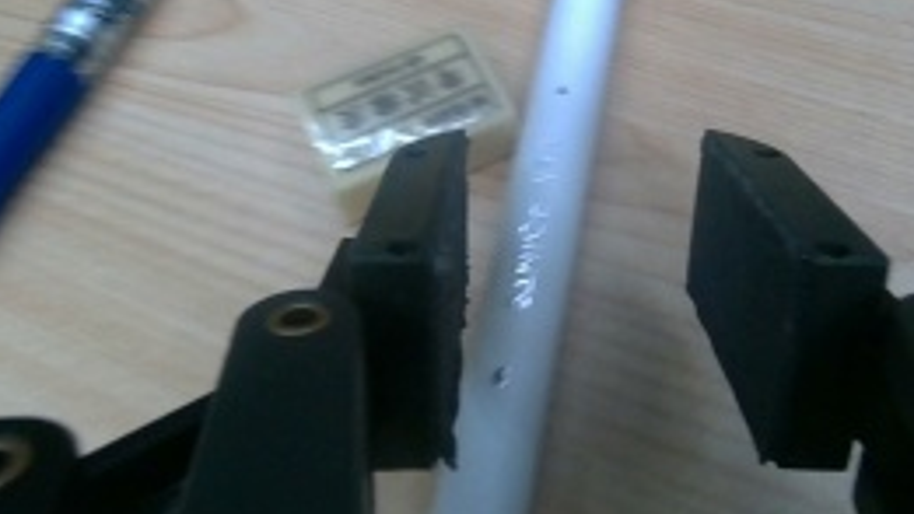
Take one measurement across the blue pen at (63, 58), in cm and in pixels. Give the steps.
Physical span ≈ 1.2 cm
Opposite edges: (37, 38), (95, 83)
Apparent span = √((95 - 37)² + (83 - 38)²) = 73 px
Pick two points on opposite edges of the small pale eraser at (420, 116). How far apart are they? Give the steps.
Physical span ≈ 3.1 cm
Opposite edges: (323, 157), (501, 84)
Apparent span = √((501 - 323)² + (157 - 84)²) = 192 px
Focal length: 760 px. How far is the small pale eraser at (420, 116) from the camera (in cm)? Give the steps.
Depth = focal length × physical span / apparent span = 760 × 3.1 / 192 = 12.3 cm
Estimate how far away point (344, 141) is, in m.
0.121
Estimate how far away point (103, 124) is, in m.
0.139
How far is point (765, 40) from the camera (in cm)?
14.5
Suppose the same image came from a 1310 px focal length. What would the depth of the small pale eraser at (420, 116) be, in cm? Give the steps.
Depth = focal length × physical span / apparent span = 1310 × 3.1 / 192 = 21.2 cm
